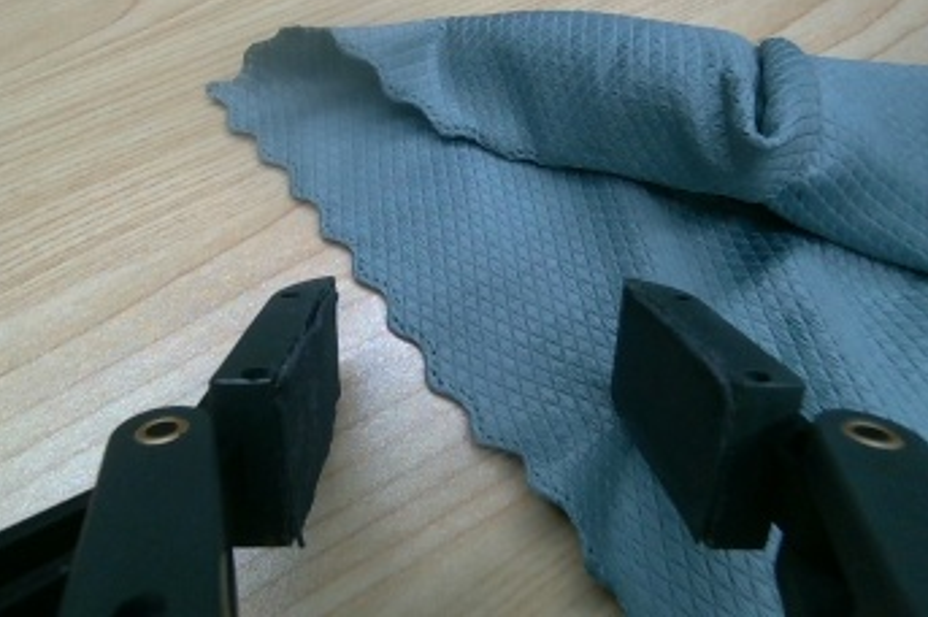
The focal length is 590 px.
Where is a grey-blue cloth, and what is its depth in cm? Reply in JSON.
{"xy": [534, 155], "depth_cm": 13.6}
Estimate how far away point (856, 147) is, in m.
0.11
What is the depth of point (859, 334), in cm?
10.8
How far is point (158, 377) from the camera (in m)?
0.11
